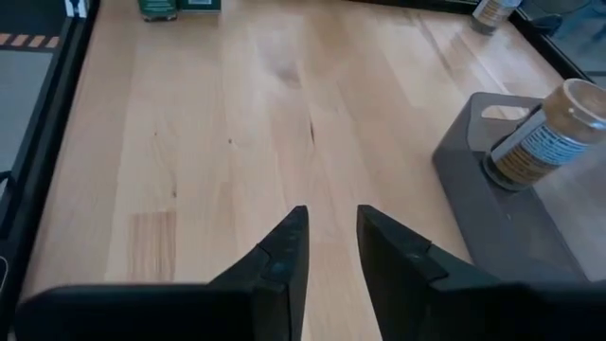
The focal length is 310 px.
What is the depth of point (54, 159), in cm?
26.1
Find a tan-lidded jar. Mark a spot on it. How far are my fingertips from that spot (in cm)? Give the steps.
Where the fingertips would meet: pixel (331, 223), depth ≈ 10.9 cm
Tan-lidded jar: pixel (562, 127), depth ≈ 27.3 cm
Forward = object depth - fingertip depth = 27.3 - 10.9 = 16.4 cm
Right of the fingertips ≈ 22.2 cm
Down from the fingertips ≈ -5.7 cm
Straight-line distance = sqrt(forward^2 + right^2 + down^2) = sqrt(16.4^2 + 22.2^2 + (-5.7)^2) = 28.2 cm
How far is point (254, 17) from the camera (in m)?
0.44
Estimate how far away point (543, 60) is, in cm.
55.2
